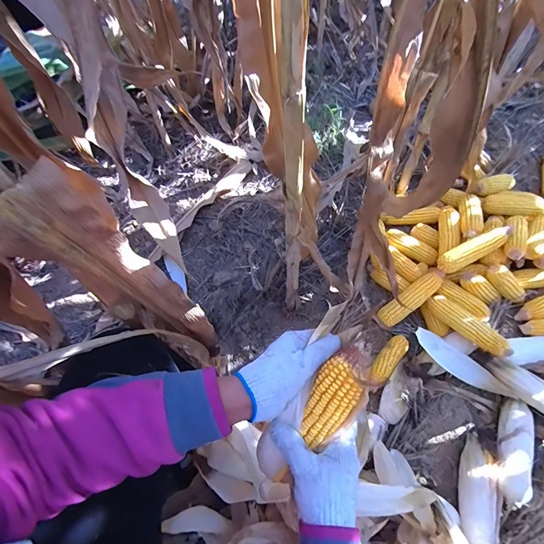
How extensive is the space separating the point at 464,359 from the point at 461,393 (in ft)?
0.261

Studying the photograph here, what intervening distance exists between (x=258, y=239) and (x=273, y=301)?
18.9 centimetres

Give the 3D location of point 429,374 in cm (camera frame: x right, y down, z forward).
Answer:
(39.0, 25.2, 77.8)

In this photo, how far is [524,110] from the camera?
1207mm

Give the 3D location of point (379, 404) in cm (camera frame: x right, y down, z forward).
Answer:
(26.3, 32.4, 76.7)

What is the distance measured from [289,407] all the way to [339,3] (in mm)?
1871

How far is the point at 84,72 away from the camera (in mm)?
383

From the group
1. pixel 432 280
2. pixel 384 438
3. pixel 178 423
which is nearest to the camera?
pixel 178 423

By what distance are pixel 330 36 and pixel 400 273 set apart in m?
1.154

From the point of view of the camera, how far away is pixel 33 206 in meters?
0.236

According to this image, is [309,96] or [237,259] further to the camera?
[309,96]

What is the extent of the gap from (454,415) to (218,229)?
31.44 inches

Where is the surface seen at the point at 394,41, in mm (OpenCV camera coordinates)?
(161, -303, 414)

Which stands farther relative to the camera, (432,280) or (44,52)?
(44,52)

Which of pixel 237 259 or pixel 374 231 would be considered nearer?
pixel 374 231

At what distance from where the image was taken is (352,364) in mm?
339

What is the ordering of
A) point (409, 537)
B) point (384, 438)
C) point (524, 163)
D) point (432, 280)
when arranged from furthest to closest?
point (524, 163)
point (432, 280)
point (384, 438)
point (409, 537)

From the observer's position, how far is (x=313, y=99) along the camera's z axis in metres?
1.212

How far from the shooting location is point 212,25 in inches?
39.85

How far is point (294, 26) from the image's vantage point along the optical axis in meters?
0.325

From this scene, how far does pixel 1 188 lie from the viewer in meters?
0.226

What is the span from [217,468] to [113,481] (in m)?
0.282

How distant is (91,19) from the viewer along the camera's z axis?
344mm
